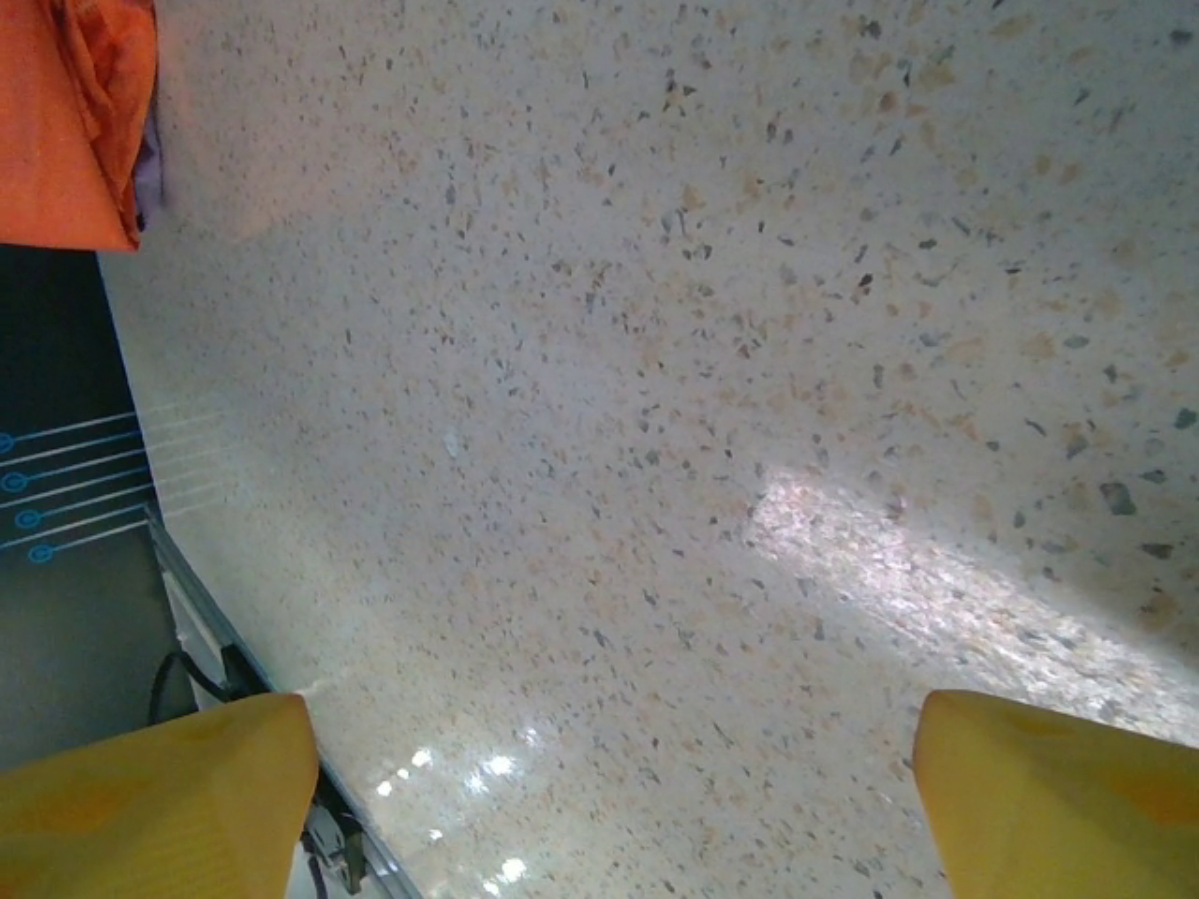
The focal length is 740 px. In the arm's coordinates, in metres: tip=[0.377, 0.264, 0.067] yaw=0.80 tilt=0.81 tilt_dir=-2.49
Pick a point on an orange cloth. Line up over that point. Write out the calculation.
Orange cloth: at (77, 57)
Going straight down, the gripper lands at: (838, 575)
Gap right in the image ≈ -0.356 m
Gap up in the image ≈ 0.121 m
Image right, in the arm's axes = (cos(yaw), sin(yaw)) = (cos(0.80), sin(0.80)) = (0.697, 0.717)
Image up, in the arm's axes = (-sin(yaw), cos(yaw)) = (-0.717, 0.697)
Move = gap right · image right + gap up · image up = -0.356 · (0.697, 0.717) + 0.121 · (-0.717, 0.697) = (-0.335, -0.171) m
New position = tip + move = (0.377, 0.264) + (-0.335, -0.171) = (0.042, 0.093) m
Distance to move = √((-0.335)² + (-0.171)²) = 0.376 m
Already lined up (within 0.02 m)? 0.376 ≥ 0.02, so no
